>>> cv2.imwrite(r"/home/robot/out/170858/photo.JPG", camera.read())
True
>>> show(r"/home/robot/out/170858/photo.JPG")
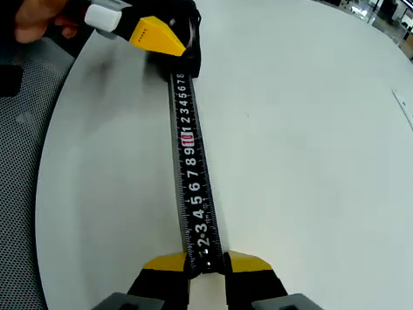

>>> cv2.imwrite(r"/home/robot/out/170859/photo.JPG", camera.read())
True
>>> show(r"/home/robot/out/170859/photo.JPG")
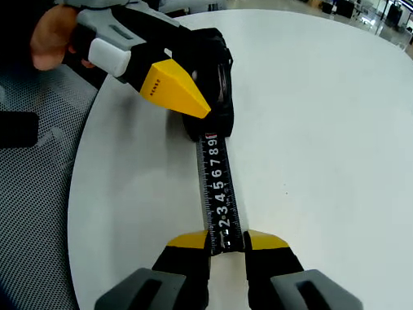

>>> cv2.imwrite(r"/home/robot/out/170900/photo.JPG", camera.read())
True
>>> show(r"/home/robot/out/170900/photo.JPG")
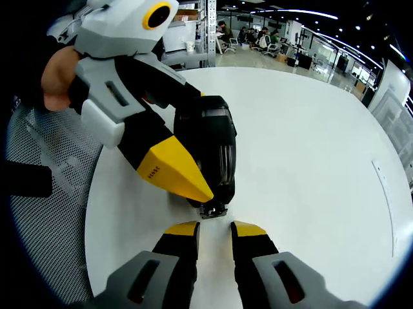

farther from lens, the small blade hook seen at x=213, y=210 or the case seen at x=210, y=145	the small blade hook
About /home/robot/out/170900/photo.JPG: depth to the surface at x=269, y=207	13.0 cm
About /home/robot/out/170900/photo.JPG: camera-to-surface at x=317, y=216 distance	11.7 cm
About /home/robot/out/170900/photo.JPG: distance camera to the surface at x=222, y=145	8.6 cm
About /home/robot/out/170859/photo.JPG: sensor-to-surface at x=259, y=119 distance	16.9 cm
